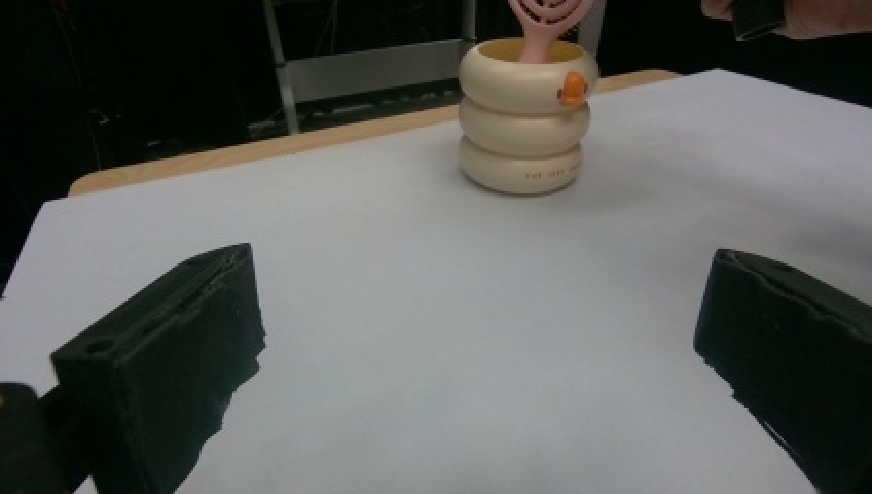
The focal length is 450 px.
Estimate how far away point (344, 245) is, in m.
0.307
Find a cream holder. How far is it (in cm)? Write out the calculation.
Pixel: (525, 110)
Edge pixels: (459, 116), (589, 116)
Apparent size = 589 − 459 = 130 px
Real size ≈ 9.6 cm
Distance = focal length × real size / apparent size = 450 × 9.6 / 130 = 33.2 cm
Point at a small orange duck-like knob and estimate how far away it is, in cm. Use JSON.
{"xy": [570, 95], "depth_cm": 30.2}
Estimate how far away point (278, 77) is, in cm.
159.5
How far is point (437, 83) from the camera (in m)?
2.013
